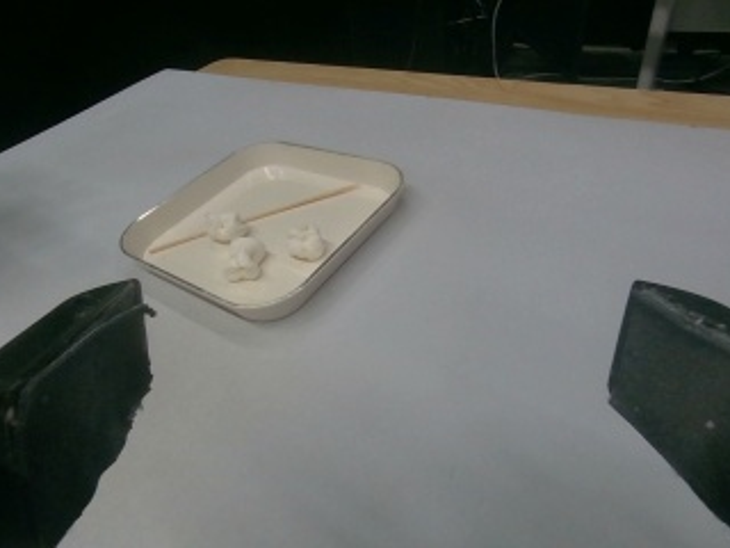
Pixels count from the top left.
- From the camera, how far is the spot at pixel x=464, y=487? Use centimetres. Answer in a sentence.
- The spot at pixel x=464, y=487 lies at roughly 19 cm from the camera.
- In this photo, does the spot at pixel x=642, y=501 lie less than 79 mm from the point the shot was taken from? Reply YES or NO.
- NO
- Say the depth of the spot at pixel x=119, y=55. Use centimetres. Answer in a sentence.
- Relative to the camera, the spot at pixel x=119, y=55 sits at a depth of 106 cm.
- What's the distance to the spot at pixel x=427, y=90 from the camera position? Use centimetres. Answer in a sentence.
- The distance from the camera to the spot at pixel x=427, y=90 is 51 cm.
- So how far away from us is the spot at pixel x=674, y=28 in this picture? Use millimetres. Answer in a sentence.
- Seen from the camera, the spot at pixel x=674, y=28 lies at a depth of 1465 mm.
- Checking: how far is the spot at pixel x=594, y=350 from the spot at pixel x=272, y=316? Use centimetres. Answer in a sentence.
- Measured point to point, the spot at pixel x=594, y=350 and the spot at pixel x=272, y=316 are 15 cm apart.
